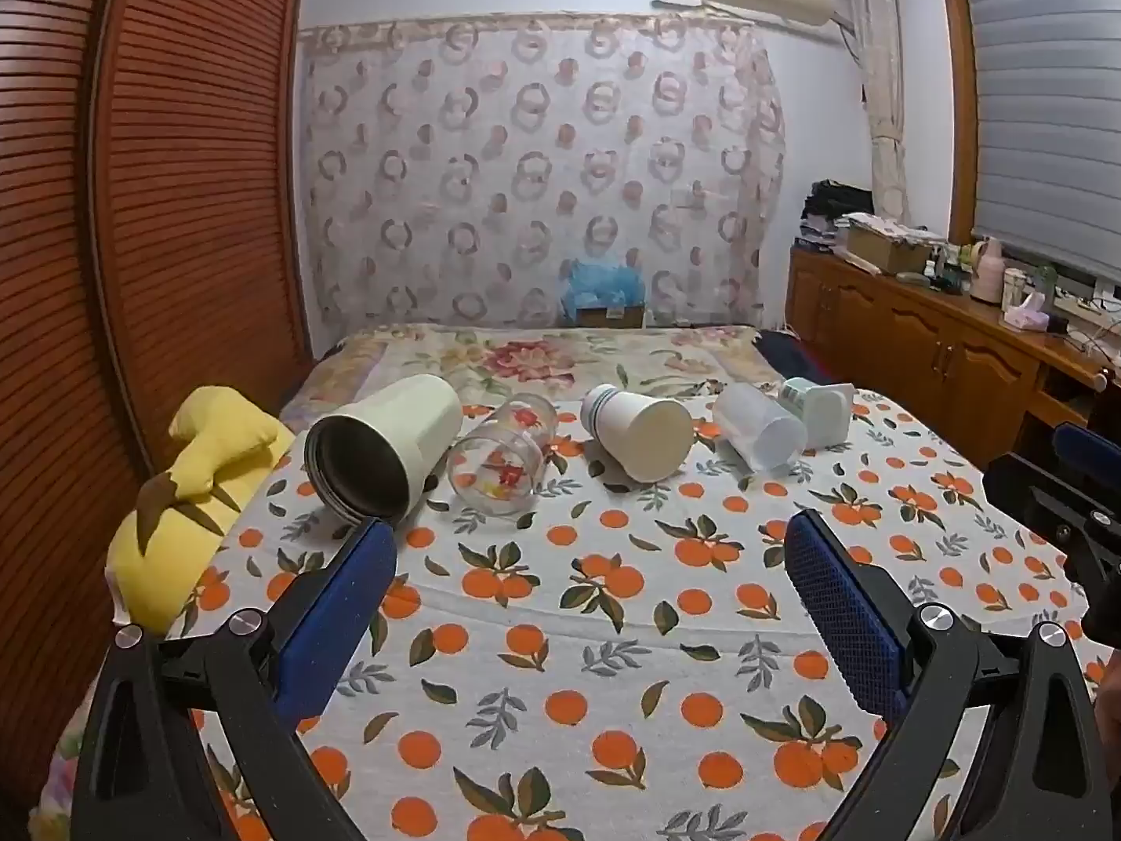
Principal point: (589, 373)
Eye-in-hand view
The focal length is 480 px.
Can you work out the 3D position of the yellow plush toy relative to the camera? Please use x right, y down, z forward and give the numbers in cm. (-47.2, 11.4, 43.3)
